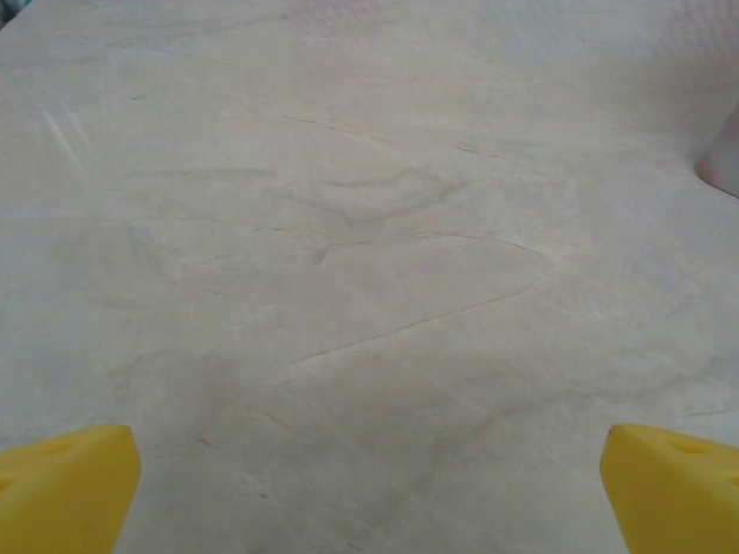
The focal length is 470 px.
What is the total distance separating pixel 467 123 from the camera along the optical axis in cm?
26.5

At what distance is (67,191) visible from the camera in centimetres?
23.4

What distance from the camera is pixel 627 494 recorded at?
0.086 meters

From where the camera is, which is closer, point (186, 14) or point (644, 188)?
point (644, 188)

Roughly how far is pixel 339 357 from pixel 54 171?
19.2cm

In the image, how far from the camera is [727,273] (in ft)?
0.650

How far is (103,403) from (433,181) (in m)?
0.174

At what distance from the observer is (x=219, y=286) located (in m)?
0.197

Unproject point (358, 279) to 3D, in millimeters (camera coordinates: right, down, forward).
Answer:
(-5, 1, 198)

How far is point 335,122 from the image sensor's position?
0.267m

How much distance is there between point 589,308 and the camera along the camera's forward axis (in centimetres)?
18.8

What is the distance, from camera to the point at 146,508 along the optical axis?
0.474 feet

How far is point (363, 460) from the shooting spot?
153 mm

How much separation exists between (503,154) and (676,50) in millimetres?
177

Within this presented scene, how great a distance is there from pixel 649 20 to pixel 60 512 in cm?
43.4

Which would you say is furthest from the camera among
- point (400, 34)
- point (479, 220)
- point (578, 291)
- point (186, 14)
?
point (186, 14)

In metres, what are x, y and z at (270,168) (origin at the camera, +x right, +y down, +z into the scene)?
(-0.052, -0.057, 0.243)

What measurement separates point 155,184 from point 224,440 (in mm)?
143

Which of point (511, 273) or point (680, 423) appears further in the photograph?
point (511, 273)

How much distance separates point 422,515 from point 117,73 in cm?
32.2

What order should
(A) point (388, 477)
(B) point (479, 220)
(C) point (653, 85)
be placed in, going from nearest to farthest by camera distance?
(A) point (388, 477)
(B) point (479, 220)
(C) point (653, 85)

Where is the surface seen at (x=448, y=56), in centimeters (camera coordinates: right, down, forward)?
(5.4, -15.0, 31.2)

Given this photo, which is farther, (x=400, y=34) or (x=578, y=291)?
(x=400, y=34)
